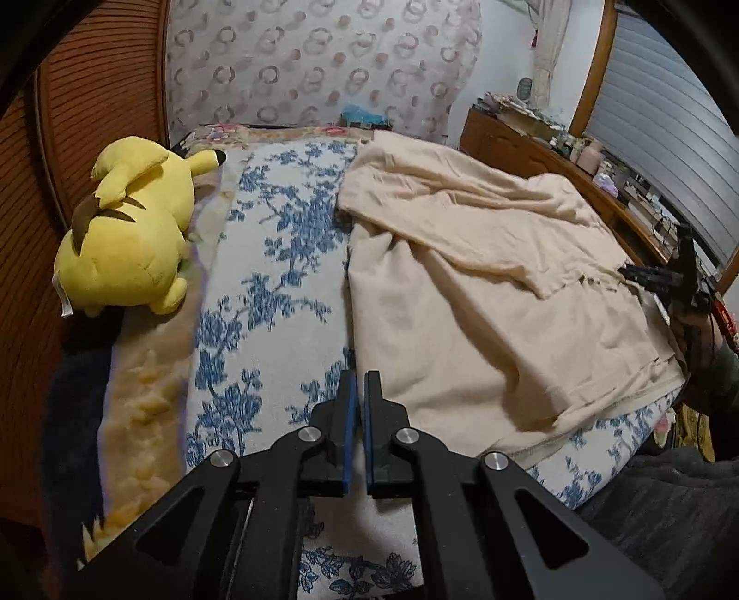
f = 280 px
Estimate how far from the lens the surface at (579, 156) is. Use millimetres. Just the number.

1229

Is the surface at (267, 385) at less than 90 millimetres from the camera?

no

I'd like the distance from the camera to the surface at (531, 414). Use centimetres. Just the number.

13.8

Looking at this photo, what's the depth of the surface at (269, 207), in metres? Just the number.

0.234

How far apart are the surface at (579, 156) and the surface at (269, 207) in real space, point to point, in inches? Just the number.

78.2

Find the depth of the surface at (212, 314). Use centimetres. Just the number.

15.5

